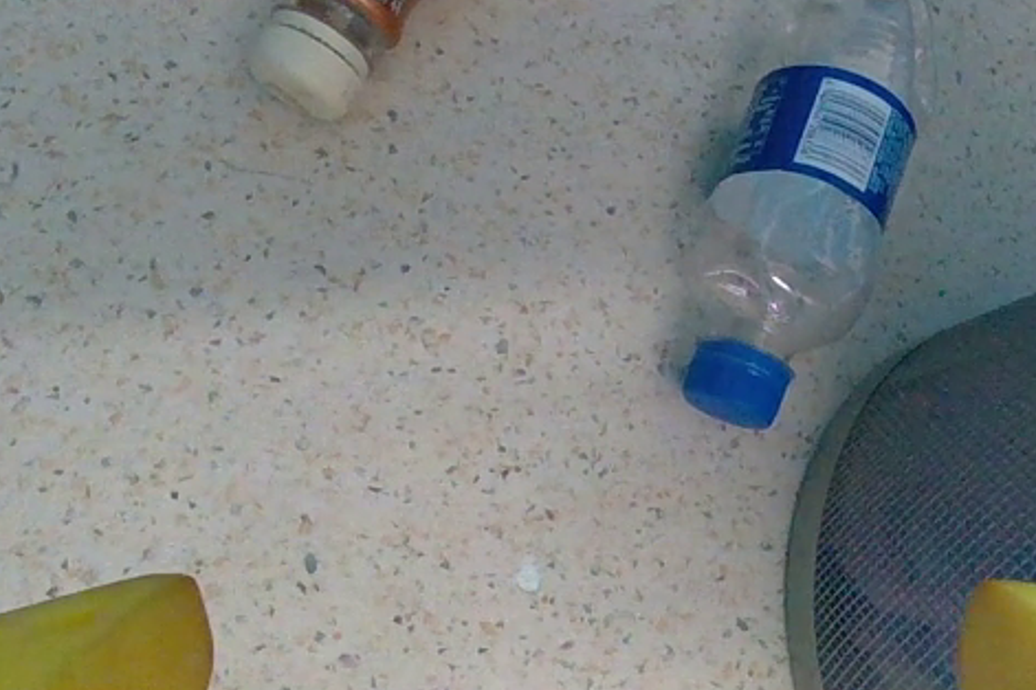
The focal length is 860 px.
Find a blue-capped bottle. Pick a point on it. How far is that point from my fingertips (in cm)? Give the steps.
Where the fingertips would meet: pixel (581, 627), depth ≈ 9.3 cm
Blue-capped bottle: pixel (812, 205), depth ≈ 25.9 cm
Ahead = object depth − fingertip depth = 25.9 − 9.3 = 16.6 cm
Right of the fingertips ≈ 7.2 cm
Down from the fingertips ≈ -6.7 cm
Straight-line distance = √(ahead² + right² + down²) = √(16.6² + 7.2² + (-6.7)²) = 19.3 cm
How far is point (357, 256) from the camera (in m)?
0.265
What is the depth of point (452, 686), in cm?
24.3
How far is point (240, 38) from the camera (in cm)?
26.9
